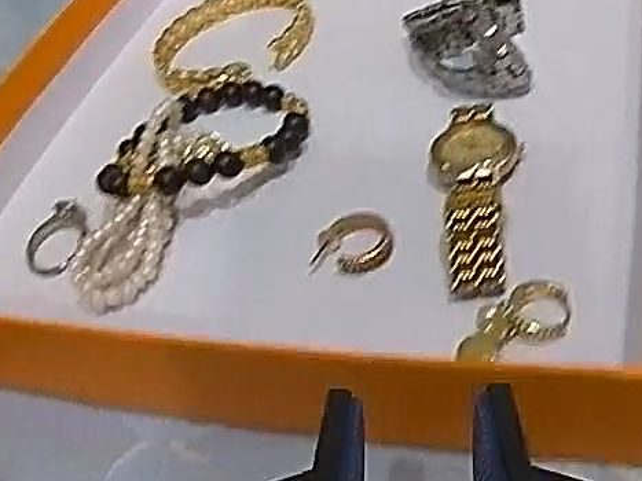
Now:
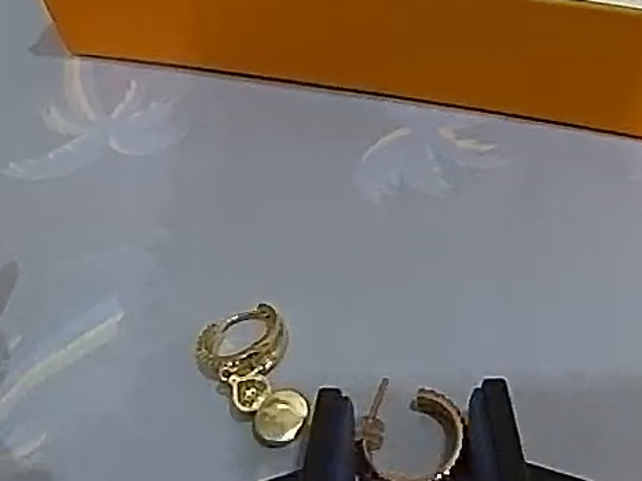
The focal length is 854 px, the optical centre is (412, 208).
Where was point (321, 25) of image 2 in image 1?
[60, 359]
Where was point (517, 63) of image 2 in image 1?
[214, 388]
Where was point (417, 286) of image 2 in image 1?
out of view
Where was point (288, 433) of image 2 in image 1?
out of view
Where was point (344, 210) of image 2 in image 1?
out of view
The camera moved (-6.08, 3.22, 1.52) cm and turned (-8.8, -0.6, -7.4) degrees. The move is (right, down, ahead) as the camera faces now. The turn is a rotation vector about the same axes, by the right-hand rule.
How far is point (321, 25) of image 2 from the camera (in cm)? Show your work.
Same point in image 1: (60, 359)
Lens distortion: too large to triangulate
Depth by eye ≈ 16.6 cm
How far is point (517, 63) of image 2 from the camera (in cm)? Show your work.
Same point in image 1: (214, 388)
Lens distortion: too large to triangulate
Depth by eye ≈ 15.7 cm
